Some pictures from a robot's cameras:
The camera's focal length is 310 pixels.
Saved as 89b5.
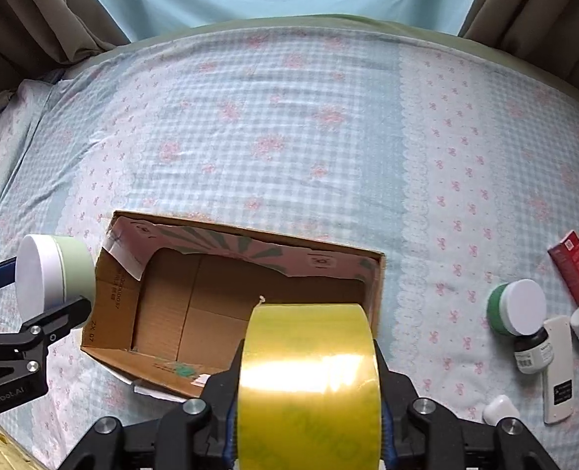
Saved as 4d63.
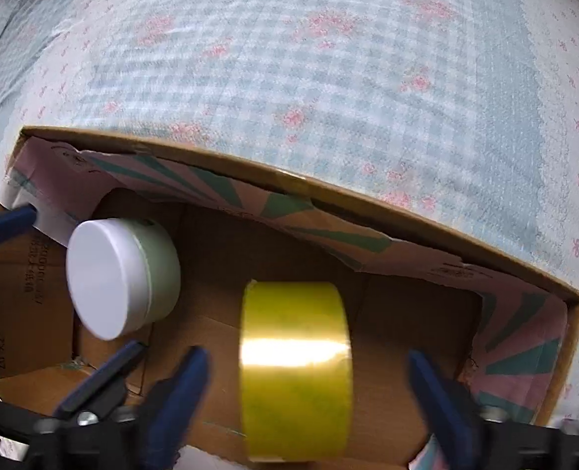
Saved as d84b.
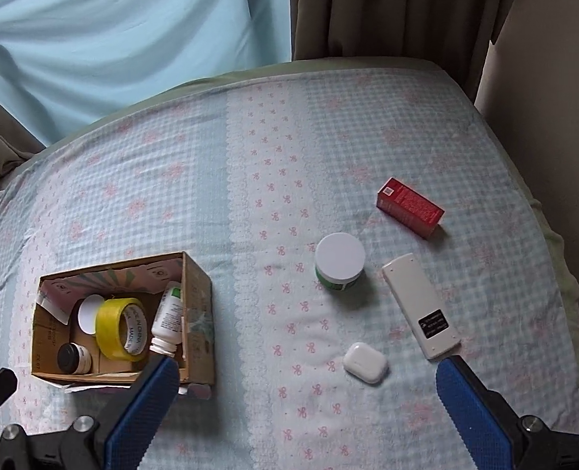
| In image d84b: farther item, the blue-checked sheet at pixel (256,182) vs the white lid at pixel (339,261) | the blue-checked sheet |
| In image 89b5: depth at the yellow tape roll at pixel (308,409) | 7 centimeters |
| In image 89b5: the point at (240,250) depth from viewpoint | 35 centimeters |
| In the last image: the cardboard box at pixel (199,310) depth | 40 centimeters |
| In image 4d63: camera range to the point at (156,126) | 22 centimeters |
